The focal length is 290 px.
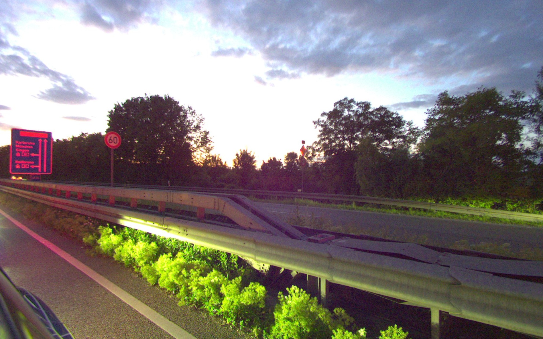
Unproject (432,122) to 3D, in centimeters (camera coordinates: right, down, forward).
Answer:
(932, -268, 1661)

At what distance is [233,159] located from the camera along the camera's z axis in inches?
1694

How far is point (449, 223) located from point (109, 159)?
44178 millimetres

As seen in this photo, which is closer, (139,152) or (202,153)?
(139,152)

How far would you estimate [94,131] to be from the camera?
52317 millimetres

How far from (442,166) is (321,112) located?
795 inches

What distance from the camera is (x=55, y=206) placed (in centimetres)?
924

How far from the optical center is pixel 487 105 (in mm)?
14197

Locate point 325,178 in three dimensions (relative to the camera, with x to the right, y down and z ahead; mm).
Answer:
(7182, 1214, 37857)

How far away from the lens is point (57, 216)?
835 centimetres

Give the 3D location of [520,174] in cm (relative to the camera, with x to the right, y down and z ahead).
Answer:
(1195, 21, 1381)

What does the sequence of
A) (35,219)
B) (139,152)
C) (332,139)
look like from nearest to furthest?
(35,219) → (139,152) → (332,139)

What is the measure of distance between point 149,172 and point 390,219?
36.4 metres

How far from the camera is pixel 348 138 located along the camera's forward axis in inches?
1305

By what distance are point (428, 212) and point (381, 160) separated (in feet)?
20.0

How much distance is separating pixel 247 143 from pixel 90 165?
2850 cm

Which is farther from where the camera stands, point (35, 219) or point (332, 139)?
point (332, 139)

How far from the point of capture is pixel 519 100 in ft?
44.3

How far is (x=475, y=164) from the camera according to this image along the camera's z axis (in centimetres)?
1561

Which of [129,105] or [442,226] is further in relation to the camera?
[129,105]

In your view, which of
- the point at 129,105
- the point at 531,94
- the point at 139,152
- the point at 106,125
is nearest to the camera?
the point at 531,94

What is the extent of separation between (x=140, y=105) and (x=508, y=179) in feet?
128

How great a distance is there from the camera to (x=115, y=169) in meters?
43.8
